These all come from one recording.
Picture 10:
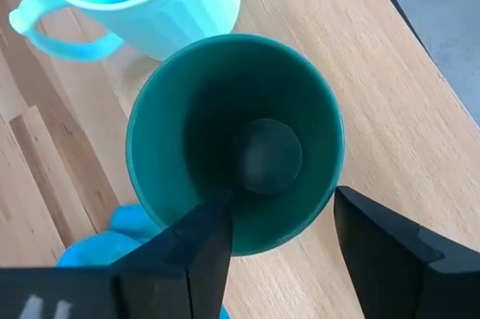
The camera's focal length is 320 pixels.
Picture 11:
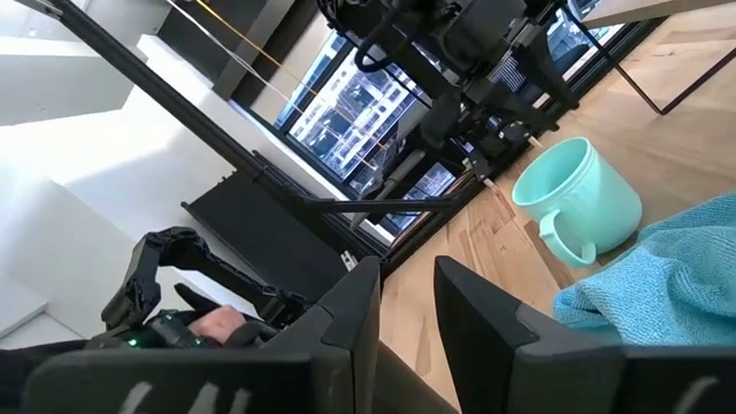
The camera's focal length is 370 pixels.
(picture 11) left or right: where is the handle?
right

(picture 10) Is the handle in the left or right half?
left

